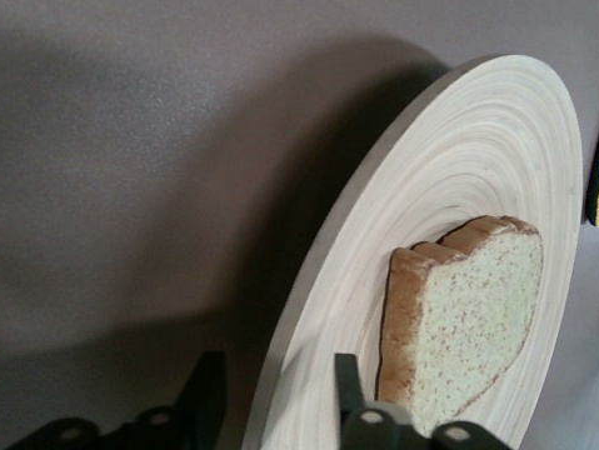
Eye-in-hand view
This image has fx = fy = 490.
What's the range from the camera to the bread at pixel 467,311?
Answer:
Roughly 256 mm.
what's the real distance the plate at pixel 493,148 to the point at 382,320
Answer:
I'd say 107 mm.
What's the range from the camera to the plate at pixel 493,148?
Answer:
249 mm from the camera.
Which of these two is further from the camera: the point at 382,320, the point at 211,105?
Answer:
It would be the point at 382,320.
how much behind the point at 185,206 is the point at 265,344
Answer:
44 mm more distance.
